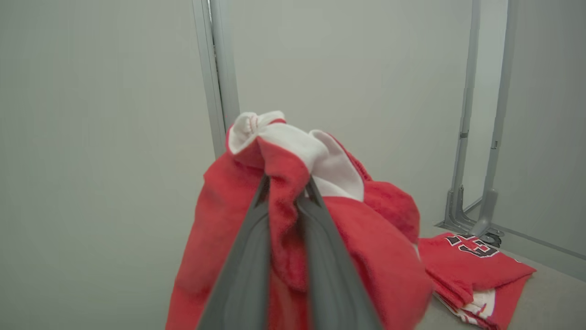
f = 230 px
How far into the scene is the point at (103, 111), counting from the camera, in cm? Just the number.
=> 39.5
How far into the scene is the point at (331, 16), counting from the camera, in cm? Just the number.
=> 57.9
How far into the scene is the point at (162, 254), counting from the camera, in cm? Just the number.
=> 49.0
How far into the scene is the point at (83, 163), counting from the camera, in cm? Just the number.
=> 39.3
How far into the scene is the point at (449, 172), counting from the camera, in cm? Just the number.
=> 99.9
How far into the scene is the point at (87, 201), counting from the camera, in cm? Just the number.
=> 40.6
